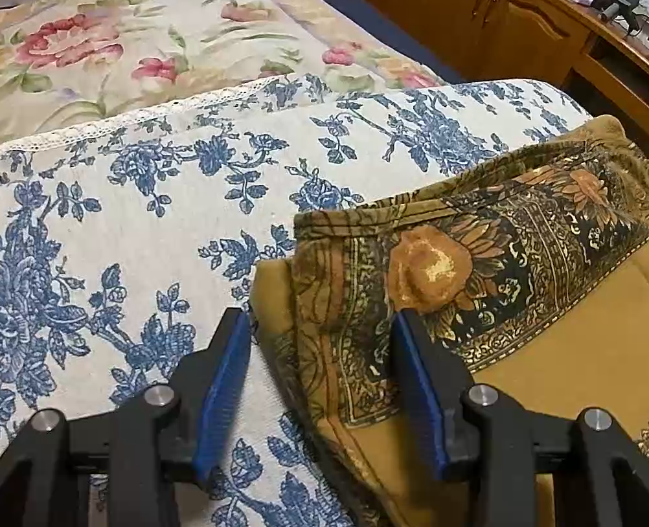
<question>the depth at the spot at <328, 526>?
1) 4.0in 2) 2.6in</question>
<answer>1) 4.0in</answer>
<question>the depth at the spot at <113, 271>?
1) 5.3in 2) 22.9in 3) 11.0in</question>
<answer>1) 5.3in</answer>
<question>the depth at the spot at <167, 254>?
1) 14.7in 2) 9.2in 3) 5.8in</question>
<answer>3) 5.8in</answer>
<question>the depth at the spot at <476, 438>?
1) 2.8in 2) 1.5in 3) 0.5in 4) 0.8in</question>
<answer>1) 2.8in</answer>
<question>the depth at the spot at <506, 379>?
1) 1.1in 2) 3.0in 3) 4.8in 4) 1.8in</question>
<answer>3) 4.8in</answer>
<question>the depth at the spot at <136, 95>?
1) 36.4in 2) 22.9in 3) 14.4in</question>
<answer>2) 22.9in</answer>
